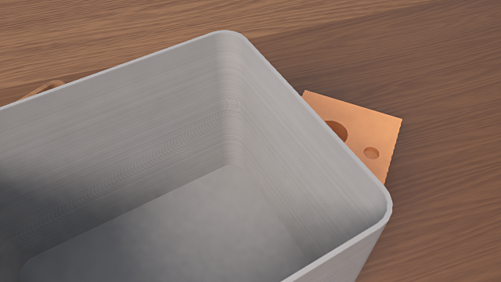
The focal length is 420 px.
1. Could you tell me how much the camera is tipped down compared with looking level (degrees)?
51
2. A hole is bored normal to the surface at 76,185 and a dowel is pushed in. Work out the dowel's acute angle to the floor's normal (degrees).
90
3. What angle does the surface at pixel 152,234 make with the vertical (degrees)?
90
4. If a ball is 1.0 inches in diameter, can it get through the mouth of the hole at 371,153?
nope
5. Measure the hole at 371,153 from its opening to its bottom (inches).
0.2
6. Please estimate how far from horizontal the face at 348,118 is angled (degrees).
0
